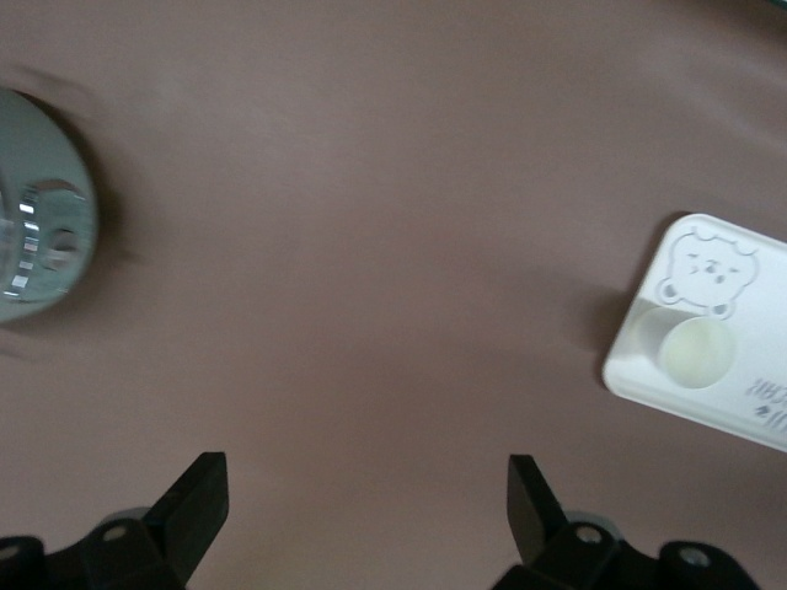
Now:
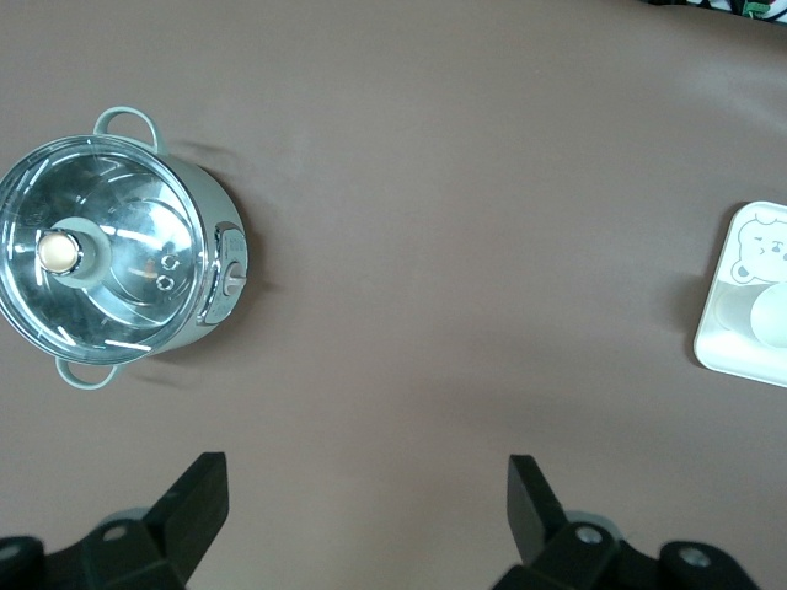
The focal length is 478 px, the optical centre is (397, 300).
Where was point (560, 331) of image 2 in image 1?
[457, 337]
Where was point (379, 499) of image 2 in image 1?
[247, 496]
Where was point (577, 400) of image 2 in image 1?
[469, 413]
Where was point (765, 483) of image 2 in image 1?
[657, 514]
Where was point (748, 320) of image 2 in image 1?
[657, 354]
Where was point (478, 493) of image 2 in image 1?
[354, 499]
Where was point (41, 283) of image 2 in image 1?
out of view
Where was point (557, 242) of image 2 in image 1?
[464, 237]
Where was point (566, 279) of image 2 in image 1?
[470, 280]
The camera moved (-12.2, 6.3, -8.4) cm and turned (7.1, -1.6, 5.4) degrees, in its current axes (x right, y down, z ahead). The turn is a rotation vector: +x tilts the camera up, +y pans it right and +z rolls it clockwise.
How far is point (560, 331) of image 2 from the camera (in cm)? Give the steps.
Match in image 1: (457, 337)
Lens distortion: small
Corrected for the turn = (457, 337) rotated by (-7.1, 1.6, -5.4) degrees = (478, 391)
Disparity in x = 478 − 560 = -82 px
Pixels from centre = 478 − 397 = 81 px
Depth = (focal length × move right − pixels from centre × move ahead) ÷ disparity = (478 × (-12.2) − 81 × (-8.4)) ÷ (-82) = (-5831.6 − (-680.4)) ÷ (-82) = -5151.2 ÷ (-82) = 62.8 cm
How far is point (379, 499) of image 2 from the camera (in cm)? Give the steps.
Match in image 1: (247, 496)
Lens distortion: small
Corrected for the turn = (247, 496) rotated by (-7.1, 1.6, -5.4) degrees = (276, 581)
Disparity in x = 276 − 379 = -103 px
Pixels from centre = 276 − 397 = -121 px
Depth = (focal length × move right − pixels from centre × move ahead) ÷ disparity = (478 × (-12.2) − (-121) × (-8.4)) ÷ (-103) = (-5831.6 − 1016.4) ÷ (-103) = -6848 ÷ (-103) = 66.5 cm
